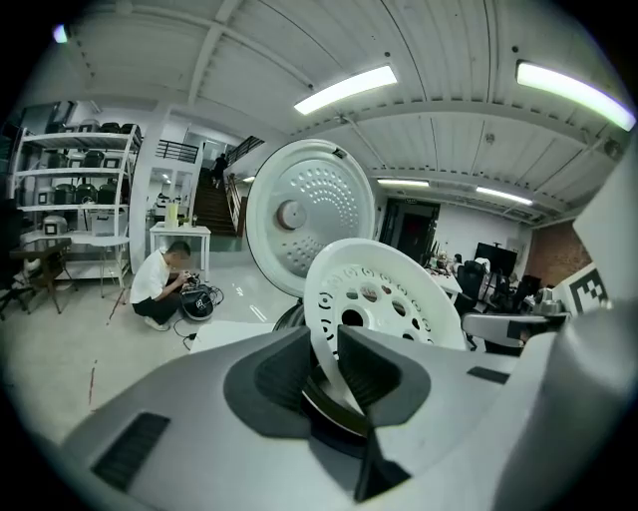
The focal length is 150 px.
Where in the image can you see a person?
(159, 284)

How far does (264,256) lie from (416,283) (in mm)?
205

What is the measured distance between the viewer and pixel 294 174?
0.201 m

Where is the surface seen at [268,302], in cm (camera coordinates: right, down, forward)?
(-71.5, 64.8, 188.0)

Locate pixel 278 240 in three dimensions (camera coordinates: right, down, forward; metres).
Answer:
(-0.063, -0.020, 0.210)

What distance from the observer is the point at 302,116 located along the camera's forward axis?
6.368 feet

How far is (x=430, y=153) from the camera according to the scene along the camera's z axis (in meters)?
2.099

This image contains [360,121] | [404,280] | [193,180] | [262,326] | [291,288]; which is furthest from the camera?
[193,180]

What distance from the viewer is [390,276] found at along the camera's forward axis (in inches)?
7.25

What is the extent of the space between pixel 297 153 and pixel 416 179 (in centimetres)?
349.3

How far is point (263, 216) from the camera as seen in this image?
183 mm

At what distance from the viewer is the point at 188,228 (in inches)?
66.38

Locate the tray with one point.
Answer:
(384,299)

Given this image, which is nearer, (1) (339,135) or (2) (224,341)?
(2) (224,341)

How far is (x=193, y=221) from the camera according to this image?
1811mm

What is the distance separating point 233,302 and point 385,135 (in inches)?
133.84

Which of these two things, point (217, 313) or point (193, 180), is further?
point (193, 180)

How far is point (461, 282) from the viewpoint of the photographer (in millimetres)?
1619

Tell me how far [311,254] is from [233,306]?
178.7 centimetres
